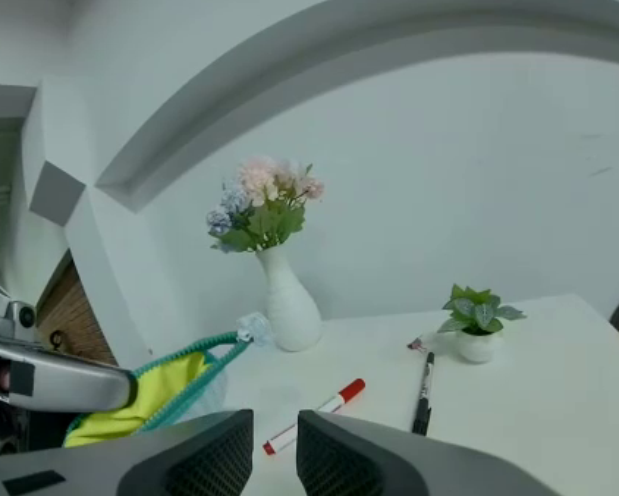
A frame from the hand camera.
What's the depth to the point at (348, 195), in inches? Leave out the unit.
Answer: 23.7
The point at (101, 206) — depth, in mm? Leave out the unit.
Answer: 660
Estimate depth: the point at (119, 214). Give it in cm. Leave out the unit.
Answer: 71.9
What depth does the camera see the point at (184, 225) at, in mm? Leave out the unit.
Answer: 736
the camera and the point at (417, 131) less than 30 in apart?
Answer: yep
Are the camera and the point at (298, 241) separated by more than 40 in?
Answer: nope
